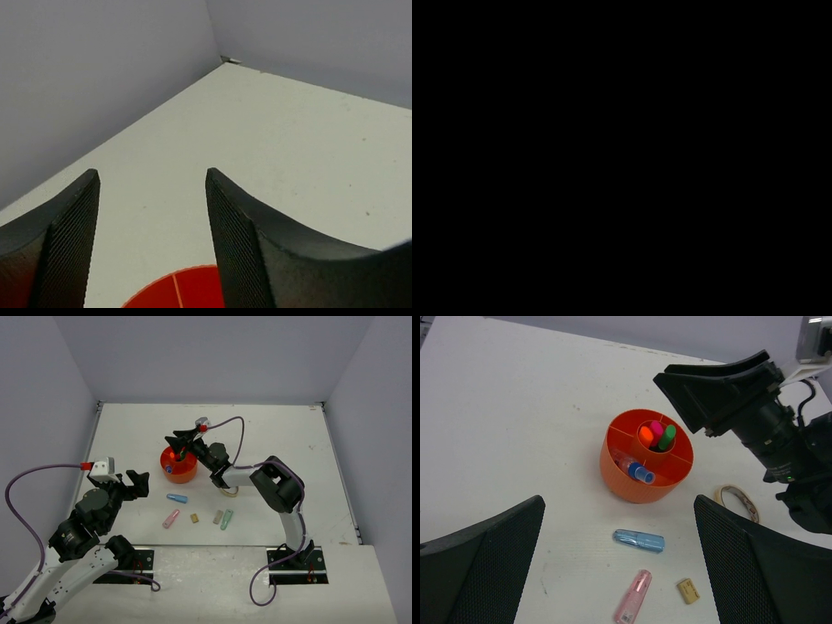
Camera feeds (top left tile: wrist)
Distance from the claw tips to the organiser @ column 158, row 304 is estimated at 5.1 inches.
